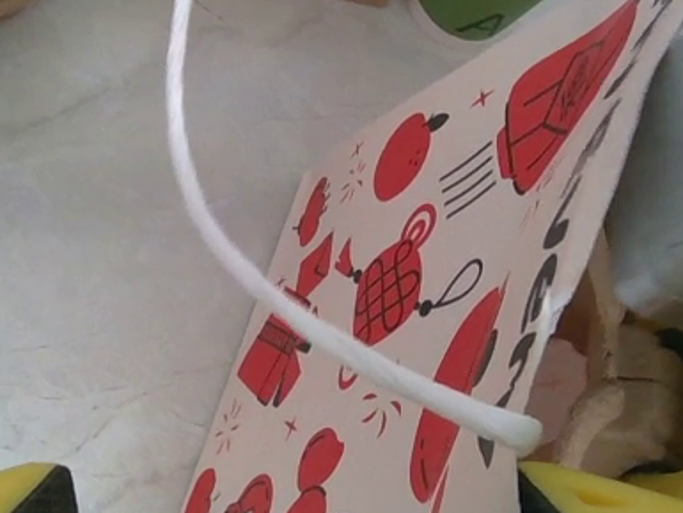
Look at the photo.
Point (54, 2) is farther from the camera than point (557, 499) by 26.5 centimetres.
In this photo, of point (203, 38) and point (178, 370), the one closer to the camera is point (178, 370).
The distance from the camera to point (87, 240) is 32.2 centimetres.
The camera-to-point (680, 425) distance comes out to 17.8 centimetres.
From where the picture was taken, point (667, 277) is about 9.3 centimetres away.
